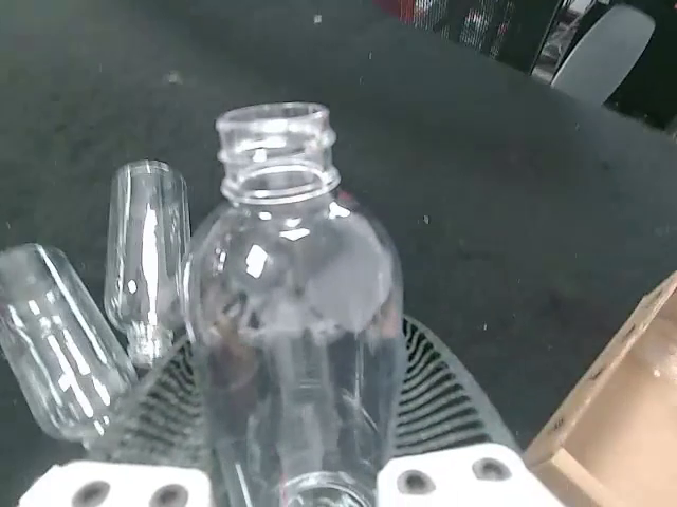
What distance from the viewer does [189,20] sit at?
0.44 metres

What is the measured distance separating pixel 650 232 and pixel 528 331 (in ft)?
0.42

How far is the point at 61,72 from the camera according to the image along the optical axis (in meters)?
0.38

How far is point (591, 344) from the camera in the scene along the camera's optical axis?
284 millimetres

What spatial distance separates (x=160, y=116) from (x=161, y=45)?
0.304 feet

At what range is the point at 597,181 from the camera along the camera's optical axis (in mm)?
360

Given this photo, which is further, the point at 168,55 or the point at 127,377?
the point at 168,55

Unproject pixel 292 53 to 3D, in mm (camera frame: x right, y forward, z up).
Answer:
(-36, 427, 172)

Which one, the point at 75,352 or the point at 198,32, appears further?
the point at 198,32

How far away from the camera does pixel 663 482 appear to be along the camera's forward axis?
240mm

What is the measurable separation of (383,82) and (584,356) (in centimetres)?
26.5

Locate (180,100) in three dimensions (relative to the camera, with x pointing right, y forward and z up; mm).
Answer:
(-118, 374, 114)

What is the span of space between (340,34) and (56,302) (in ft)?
1.11

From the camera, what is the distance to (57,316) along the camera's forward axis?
0.818 feet

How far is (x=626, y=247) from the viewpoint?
0.32 metres

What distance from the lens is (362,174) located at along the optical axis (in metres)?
0.35

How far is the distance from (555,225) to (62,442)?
319 mm

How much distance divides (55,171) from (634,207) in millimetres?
404

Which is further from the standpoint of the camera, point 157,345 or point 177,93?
point 177,93

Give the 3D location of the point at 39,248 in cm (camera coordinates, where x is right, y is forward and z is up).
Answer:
(-16.3, 26.9, -0.1)

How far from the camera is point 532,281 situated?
0.30m
